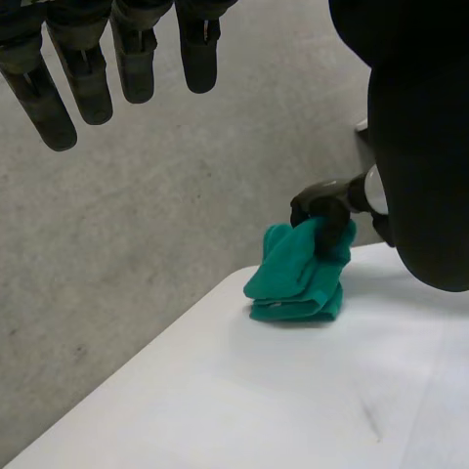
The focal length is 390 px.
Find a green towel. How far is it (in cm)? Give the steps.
Location: (294, 285)
Opposite edges: (288, 320), (308, 220)
Span in pixels = sqrt((308 - 288)^2 + (320 - 220)^2) = 102 px
True span ≈ 15.7 cm
Depth = focal length * true span / span in pixels = 390 * 15.7 / 102 = 60.0 cm
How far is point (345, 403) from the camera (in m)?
0.382
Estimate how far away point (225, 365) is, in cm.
55.5
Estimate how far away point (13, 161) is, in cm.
66.5
